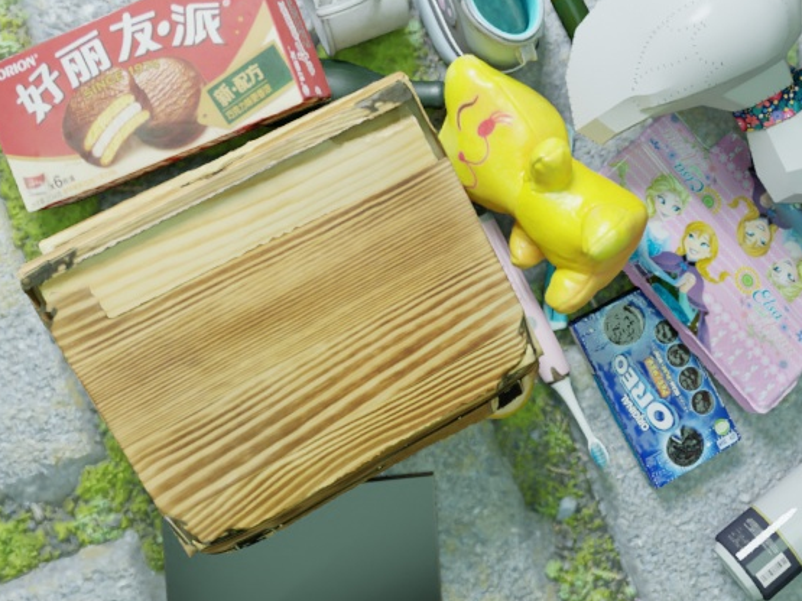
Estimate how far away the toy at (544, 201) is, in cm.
98.8
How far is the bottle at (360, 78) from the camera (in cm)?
102.8
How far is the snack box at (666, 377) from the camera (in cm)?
106.9
